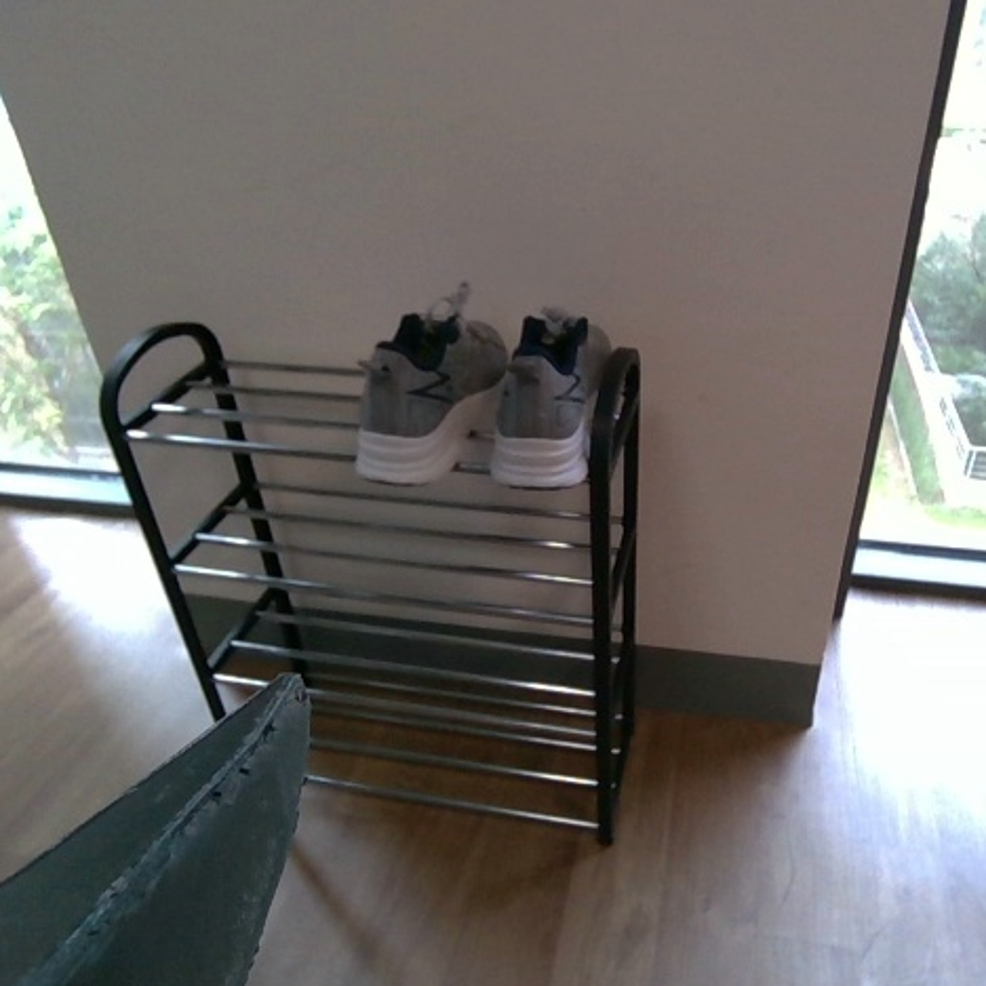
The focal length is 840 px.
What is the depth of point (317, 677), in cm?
113.6
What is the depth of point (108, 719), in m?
1.251
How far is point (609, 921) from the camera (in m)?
0.870
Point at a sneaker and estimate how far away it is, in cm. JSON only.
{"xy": [430, 390], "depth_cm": 67.7}
